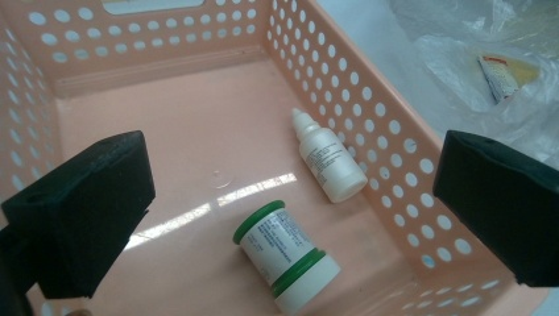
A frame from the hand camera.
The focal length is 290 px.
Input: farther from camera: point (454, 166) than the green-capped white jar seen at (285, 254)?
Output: No.
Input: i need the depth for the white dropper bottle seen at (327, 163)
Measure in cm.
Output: 20.1
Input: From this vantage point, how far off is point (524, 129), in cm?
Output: 29.2
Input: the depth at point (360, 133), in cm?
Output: 20.4
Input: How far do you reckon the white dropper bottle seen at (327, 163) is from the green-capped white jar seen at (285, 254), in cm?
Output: 7.4
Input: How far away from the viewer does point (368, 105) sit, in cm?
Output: 19.0
